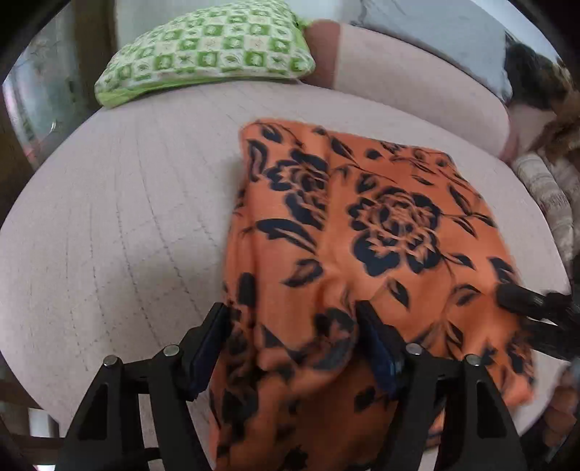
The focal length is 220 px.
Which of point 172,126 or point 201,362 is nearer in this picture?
point 201,362

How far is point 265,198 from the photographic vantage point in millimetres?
123

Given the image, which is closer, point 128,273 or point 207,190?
point 128,273

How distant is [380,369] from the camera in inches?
2.87

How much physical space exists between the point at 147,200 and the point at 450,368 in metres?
0.245

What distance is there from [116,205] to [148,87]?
0.358 meters

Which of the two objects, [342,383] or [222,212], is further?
[222,212]

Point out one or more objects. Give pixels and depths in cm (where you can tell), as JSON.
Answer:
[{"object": "grey pillow", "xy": [435, 32]}, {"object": "green-and-white checked pillow", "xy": [206, 50]}, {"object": "quilted pale-pink cushion", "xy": [120, 217], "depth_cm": 16.4}]

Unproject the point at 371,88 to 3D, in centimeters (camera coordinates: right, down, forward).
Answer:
(21.5, -41.1, 43.8)

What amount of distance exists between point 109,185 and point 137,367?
0.222m

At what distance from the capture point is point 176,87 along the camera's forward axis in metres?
0.362

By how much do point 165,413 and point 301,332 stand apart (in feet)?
0.212

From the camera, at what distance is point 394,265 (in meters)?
0.131

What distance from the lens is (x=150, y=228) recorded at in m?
0.161

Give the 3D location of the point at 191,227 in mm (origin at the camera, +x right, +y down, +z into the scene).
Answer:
(-77, -17, 165)

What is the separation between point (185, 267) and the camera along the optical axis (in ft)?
0.479

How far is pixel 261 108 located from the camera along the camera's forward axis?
0.303 m

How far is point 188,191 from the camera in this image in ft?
0.614
